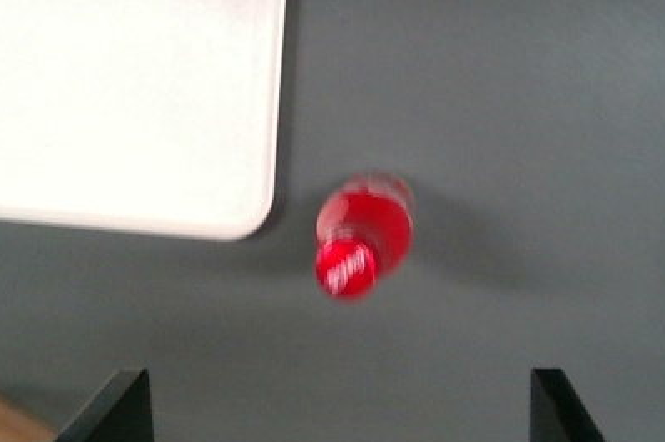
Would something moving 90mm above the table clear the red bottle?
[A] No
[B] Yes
[A]
